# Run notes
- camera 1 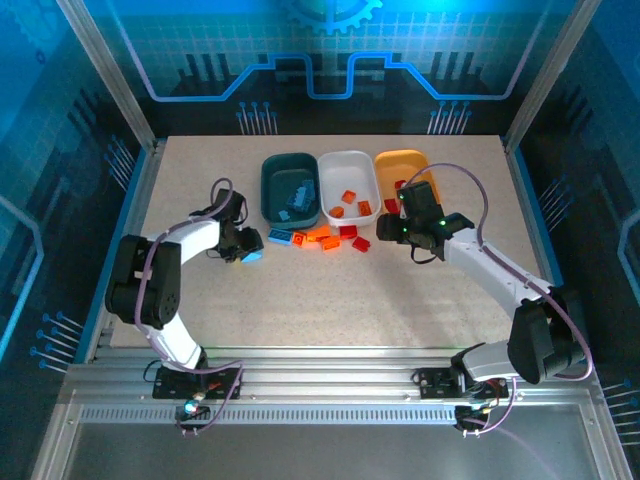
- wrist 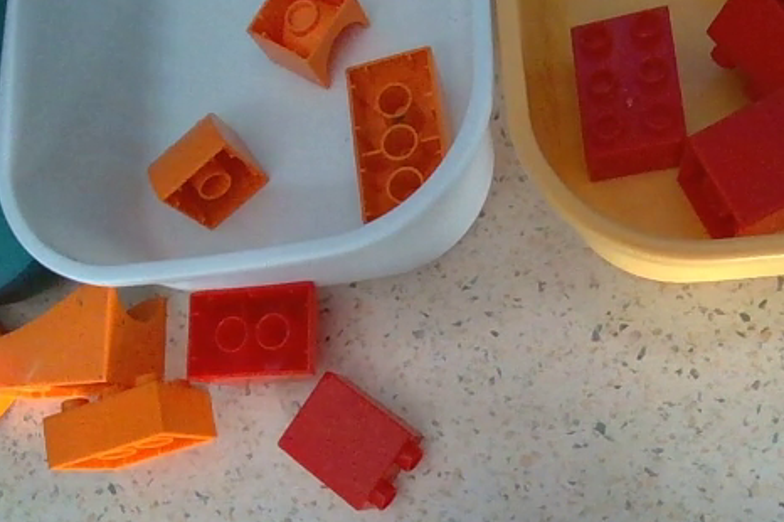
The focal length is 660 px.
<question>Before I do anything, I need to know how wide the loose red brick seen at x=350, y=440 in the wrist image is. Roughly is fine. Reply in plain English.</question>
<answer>The loose red brick seen at x=350, y=440 in the wrist image has a width of 4 cm.</answer>
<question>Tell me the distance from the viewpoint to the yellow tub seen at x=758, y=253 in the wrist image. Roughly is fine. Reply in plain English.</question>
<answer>The yellow tub seen at x=758, y=253 in the wrist image appears at a camera distance of 15 cm.</answer>
